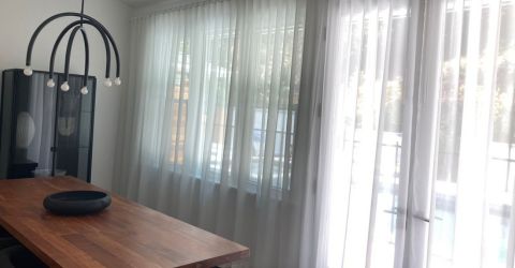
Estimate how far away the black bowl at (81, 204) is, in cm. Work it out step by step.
Edges: (42, 202), (110, 202)
Physical size ≈ 36.1 cm
Size in pixels = 110 − 42 = 68 px
Focal length ≈ 370 px
Depth = focal length × physical size ÷ size in pixels = 370 × 36.1 ÷ 68 = 196.4 cm
